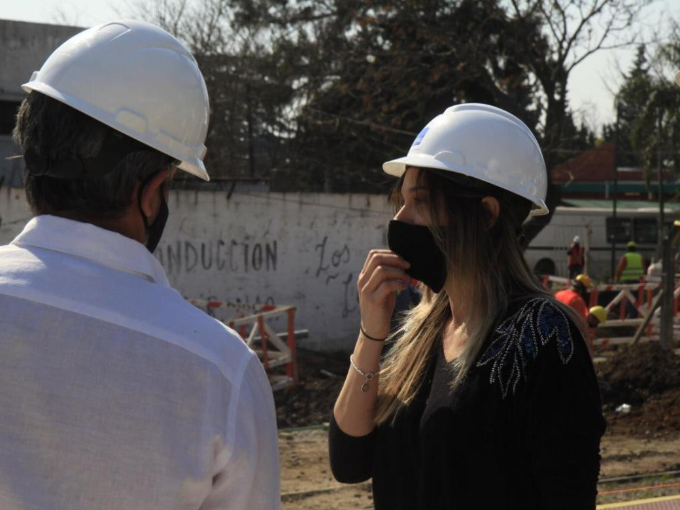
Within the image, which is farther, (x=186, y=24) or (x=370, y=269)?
(x=186, y=24)

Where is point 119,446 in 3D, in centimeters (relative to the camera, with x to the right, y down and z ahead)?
(-35, 31, 143)

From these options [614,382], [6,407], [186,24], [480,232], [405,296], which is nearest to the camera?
[6,407]

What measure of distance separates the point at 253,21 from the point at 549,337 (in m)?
21.2

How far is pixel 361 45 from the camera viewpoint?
19.0m

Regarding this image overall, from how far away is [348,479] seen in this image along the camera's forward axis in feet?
8.93

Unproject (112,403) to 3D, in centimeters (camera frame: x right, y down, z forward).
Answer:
(-36, 24, 143)

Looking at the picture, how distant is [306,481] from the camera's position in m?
7.85

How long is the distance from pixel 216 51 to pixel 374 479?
876 inches

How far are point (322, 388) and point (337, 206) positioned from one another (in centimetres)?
498

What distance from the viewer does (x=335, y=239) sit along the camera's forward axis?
1633 cm

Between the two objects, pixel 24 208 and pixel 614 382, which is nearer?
pixel 614 382

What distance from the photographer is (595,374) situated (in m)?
2.30

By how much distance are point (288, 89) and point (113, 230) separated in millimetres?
21585

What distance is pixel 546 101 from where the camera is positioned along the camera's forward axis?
54.3 ft

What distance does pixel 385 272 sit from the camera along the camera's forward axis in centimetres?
263

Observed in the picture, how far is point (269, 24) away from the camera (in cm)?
2217

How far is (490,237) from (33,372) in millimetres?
1496

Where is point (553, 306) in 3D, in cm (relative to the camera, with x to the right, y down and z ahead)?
(57, 14, 236)

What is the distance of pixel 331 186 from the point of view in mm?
24034

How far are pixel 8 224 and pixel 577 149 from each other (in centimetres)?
1241

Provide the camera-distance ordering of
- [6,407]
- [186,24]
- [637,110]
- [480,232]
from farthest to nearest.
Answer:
[637,110] → [186,24] → [480,232] → [6,407]

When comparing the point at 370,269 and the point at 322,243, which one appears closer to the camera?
the point at 370,269
